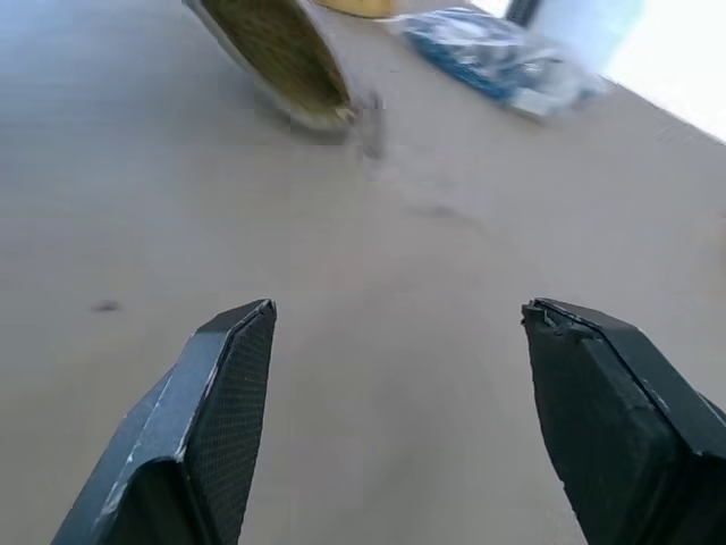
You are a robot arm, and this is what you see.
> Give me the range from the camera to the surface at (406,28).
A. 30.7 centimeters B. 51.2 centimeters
B. 51.2 centimeters
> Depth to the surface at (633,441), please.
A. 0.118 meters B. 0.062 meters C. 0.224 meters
B. 0.062 meters
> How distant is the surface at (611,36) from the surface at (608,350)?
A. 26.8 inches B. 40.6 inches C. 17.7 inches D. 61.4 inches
B. 40.6 inches
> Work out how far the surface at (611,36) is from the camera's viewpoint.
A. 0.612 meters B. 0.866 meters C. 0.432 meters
B. 0.866 meters
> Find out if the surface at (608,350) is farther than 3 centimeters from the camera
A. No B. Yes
B. Yes
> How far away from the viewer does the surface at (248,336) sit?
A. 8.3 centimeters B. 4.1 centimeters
A. 8.3 centimeters
